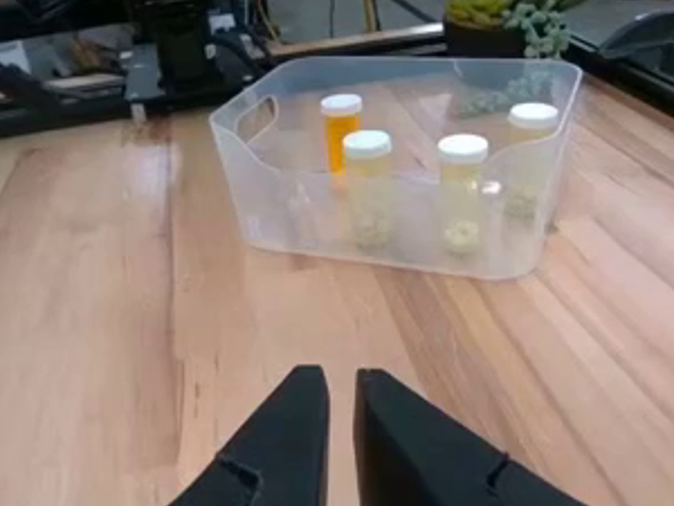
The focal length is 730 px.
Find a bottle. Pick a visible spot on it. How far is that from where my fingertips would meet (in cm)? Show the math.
Where the fingertips would meet: at (346, 394), depth ≈ 10.9 cm
Bottle: at (459, 149), depth ≈ 39.1 cm
Ahead = object depth - fingertip depth = 39.1 - 10.9 = 28.2 cm
Right of the fingertips ≈ 8.8 cm
Down from the fingertips ≈ -8.3 cm
Distance = √(ahead² + right² + down²) = √(28.2² + 8.8² + (-8.3)²) = 30.7 cm
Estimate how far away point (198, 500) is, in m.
0.07
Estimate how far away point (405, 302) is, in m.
0.40
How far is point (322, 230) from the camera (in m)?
0.43
